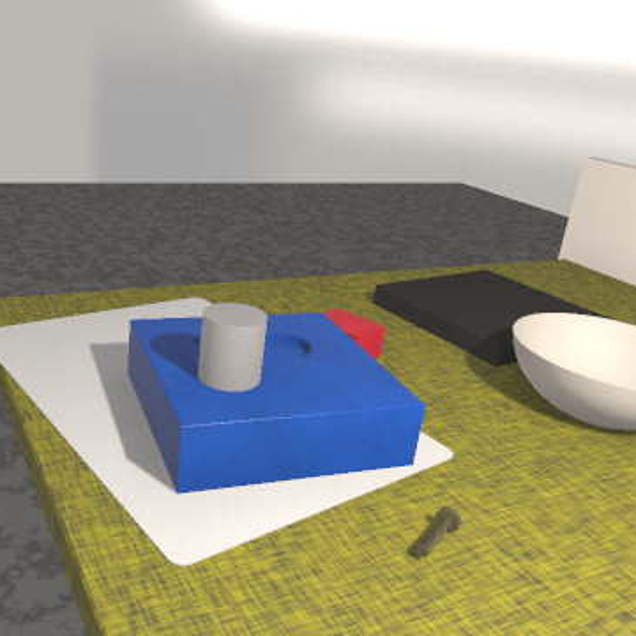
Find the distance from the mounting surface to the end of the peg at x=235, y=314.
approx. 0.05 metres
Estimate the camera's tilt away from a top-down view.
approx. 69°
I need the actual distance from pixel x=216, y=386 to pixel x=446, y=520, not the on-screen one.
approx. 0.17 metres
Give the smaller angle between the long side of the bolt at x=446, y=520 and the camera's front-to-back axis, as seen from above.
approx. 29°
